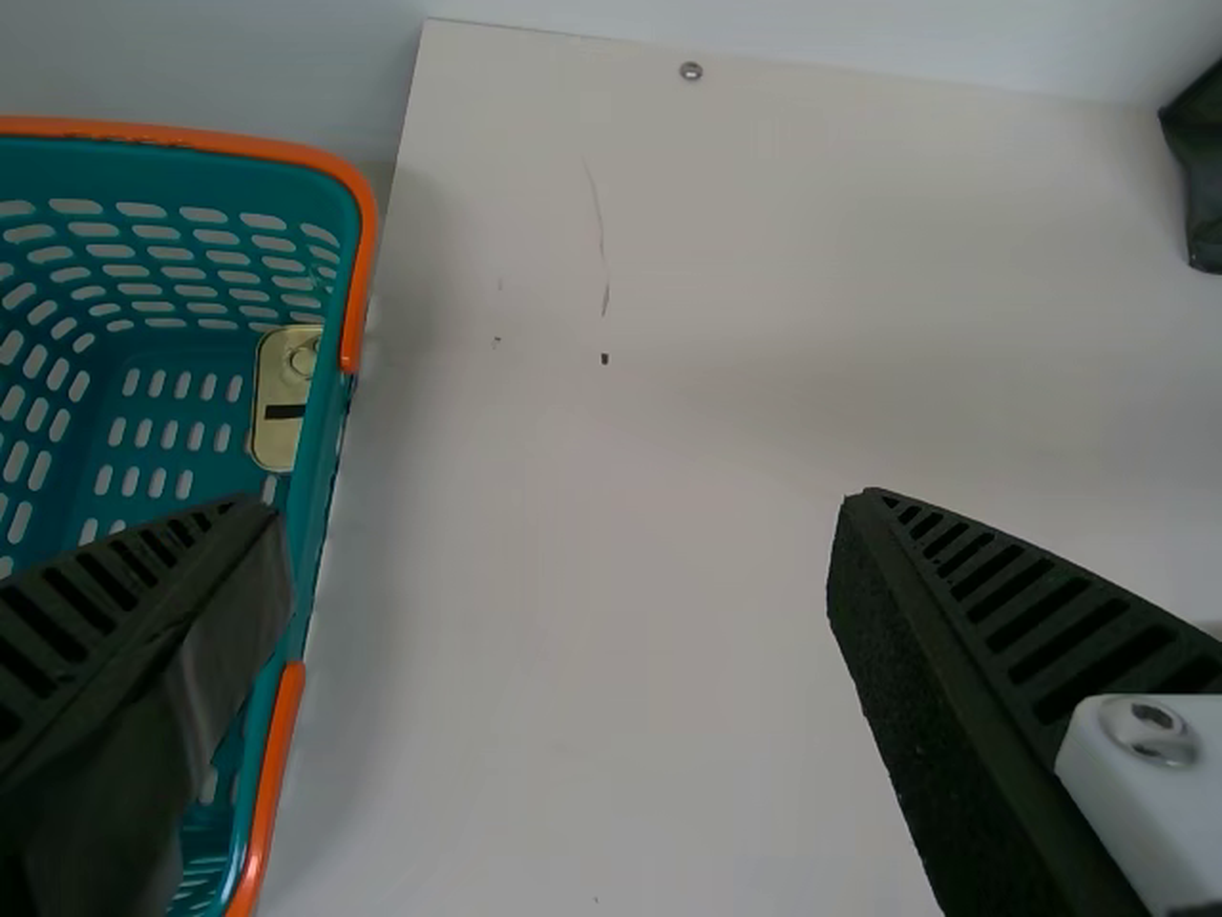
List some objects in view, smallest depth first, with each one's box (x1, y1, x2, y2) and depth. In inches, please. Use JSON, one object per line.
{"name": "small metal screw", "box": [1098, 697, 1199, 768], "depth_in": 2.5}
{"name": "black fabric object", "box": [827, 489, 1222, 917], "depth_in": 3.1}
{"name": "teal plastic basket", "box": [0, 118, 374, 917], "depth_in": 17.9}

